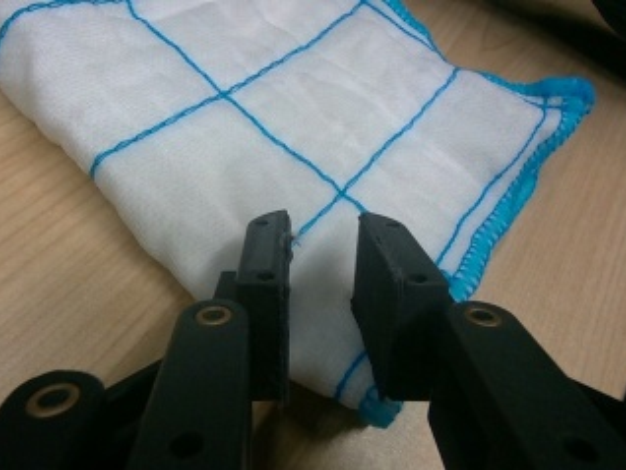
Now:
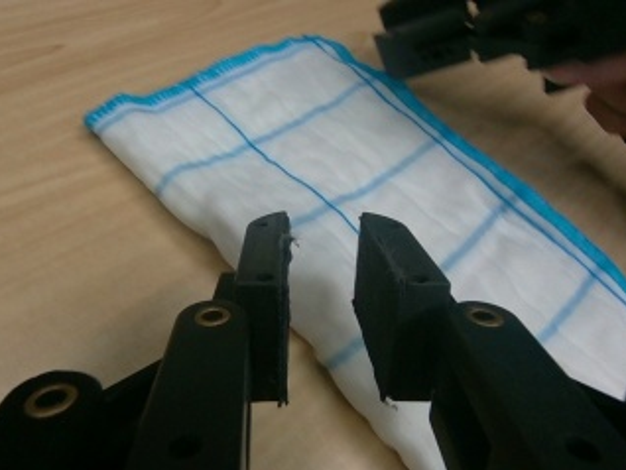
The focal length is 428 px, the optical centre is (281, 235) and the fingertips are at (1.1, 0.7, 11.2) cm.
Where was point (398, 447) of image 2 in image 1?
[64, 142]
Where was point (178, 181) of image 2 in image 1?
out of view
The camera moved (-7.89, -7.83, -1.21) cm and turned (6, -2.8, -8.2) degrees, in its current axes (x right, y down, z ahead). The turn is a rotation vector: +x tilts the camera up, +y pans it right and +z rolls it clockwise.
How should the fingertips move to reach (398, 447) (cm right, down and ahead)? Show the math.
In image 1: (64, 142)
Lens distortion: small
Without the rotation = (64, 142) rotated by (-6, 2.8, 8.2) degrees = (105, 162)
Disparity in x = 105 - 398 = -293 px
Pixels from centre = 105 - 281 = -176 px
Depth = (focal length * move right - pixels from centre * move ahead) / disparity = (428 * (-7.89) - (-176) * (-1.21)) / (-293) = (-3376.92 - 212.96) / (-293) = -3589.88 / (-293) = 12.3 cm
Right of the camera = (x - centre x) * depth / focal length = (398 - 281) * 12.3 / 428 = 3.4 cm
Down from the camera = (y - centre y) * depth / focal length = (447 - 235) * 12.3 / 428 = 6.1 cm
Offset = (right, down, depth) - fingertips = (3.4, 6.1, 12.3) - (1.1, 0.7, 11.2) = (2.3, 5.4, 1.1) cm
Between the fingers? no
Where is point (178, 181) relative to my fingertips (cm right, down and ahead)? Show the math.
In image 1: out of view, so can't triangulate
Depth by eye: about 16.4 cm
Right of the camera = (x - centre x) * depth / focal length = (178 - 281) * 16.4 / 428 = -3.9 cm
Down from the camera = (y - centre y) * depth / focal length = (181 - 235) * 16.4 / 428 = -2.1 cm
Offset = (right, down, depth) - fingertips = (-3.9, -2.1, 16.4) - (1.1, 0.7, 11.2) = (-5.0, -2.8, 5.2) cm
Between the fingers? no
